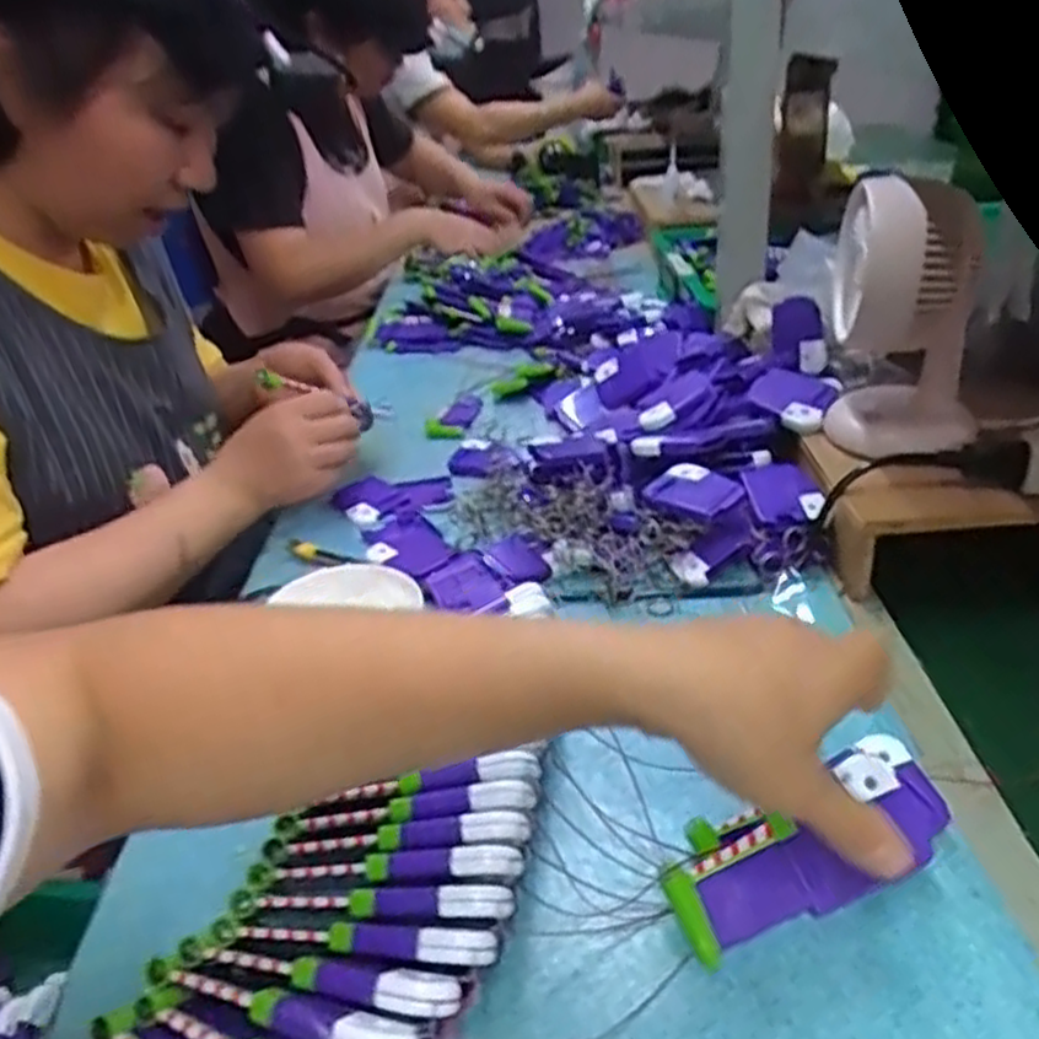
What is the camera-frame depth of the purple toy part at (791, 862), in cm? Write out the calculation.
Edges: (672, 909), (931, 783)
Actual size across the view ≈ 13.3 cm
Size in pixels = √((931 − 672)² + (909 − 783)²) = 288 px
Focal length ≈ 900 px
Distance = focal length × actual size / size in pixels = 900 × 13.3 / 288 = 41.6 cm
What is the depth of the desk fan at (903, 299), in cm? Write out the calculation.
Edges: (896, 174), (884, 457)
Actual size across the view ≈ 19.7 cm
Size in pixels = √((896 − 884)² + (457 − 174)²) = 283 px
Distance = focal length × actual size / size in pixels = 900 × 19.7 / 283 = 62.7 cm
